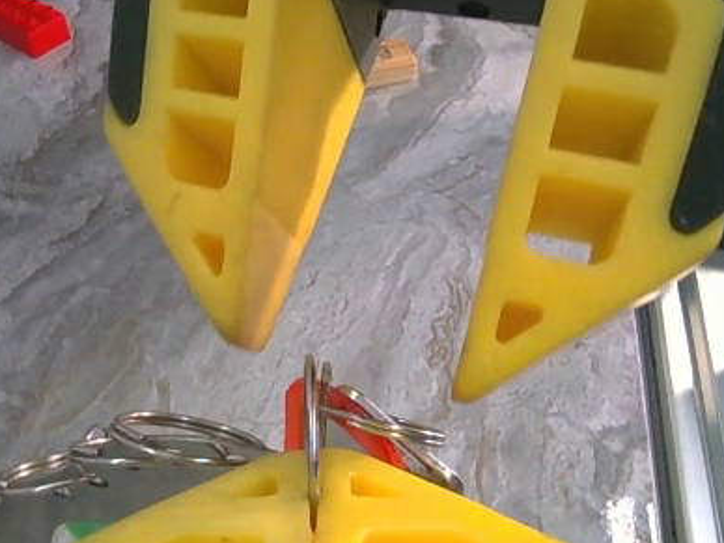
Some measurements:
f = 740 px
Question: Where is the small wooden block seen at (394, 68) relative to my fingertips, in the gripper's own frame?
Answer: 5.4 cm right; 3.9 cm down; 37.9 cm forward

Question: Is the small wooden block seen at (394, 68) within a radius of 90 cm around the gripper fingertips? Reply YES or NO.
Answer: YES

